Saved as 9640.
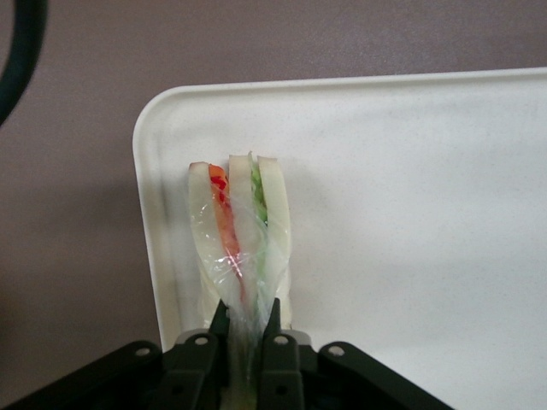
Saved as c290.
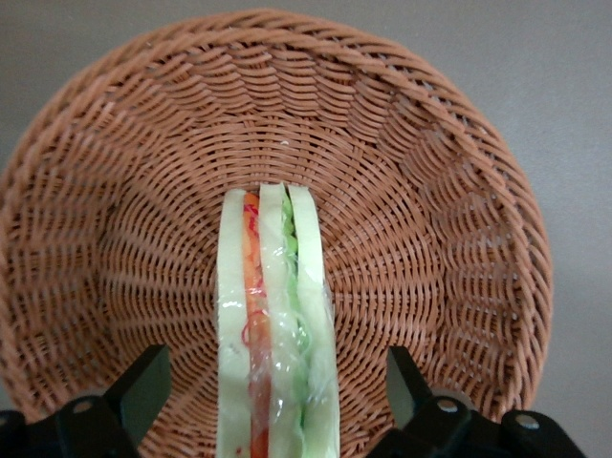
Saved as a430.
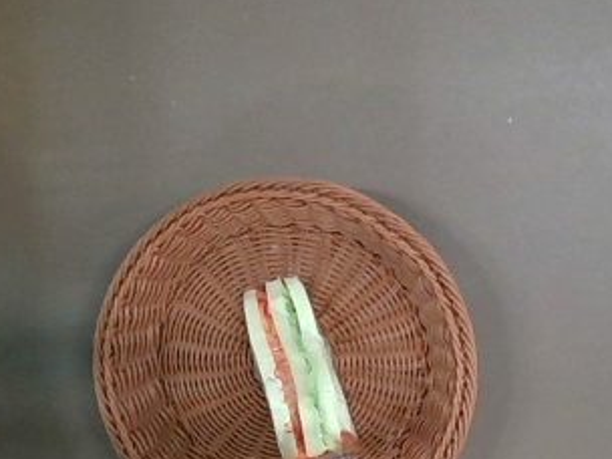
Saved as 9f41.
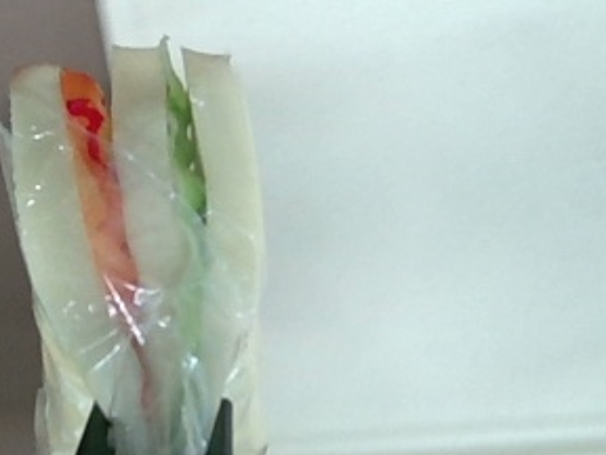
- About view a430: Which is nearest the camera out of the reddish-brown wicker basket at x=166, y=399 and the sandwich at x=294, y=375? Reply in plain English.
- Between the reddish-brown wicker basket at x=166, y=399 and the sandwich at x=294, y=375, the one more in the foreground is the sandwich.
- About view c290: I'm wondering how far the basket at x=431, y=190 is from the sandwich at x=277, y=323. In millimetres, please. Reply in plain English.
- As the crow flies, the sandwich at x=277, y=323 to the basket at x=431, y=190 is 113 mm.
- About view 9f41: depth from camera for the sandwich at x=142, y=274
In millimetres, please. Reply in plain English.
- The range from the camera to the sandwich at x=142, y=274 is 155 mm.
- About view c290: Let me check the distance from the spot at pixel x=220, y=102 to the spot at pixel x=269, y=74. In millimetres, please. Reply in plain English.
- The distance of the spot at pixel x=220, y=102 from the spot at pixel x=269, y=74 is about 35 mm.
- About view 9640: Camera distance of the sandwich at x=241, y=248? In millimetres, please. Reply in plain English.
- The picture puts the sandwich at x=241, y=248 at a depth of 154 mm.
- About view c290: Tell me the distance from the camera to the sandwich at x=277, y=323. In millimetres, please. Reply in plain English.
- In camera coordinates, the sandwich at x=277, y=323 has a depth of 152 mm.
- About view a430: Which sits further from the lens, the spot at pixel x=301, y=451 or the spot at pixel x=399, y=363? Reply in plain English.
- Comparing the spot at pixel x=399, y=363 with the spot at pixel x=301, y=451, the object at greater depth is the spot at pixel x=399, y=363.
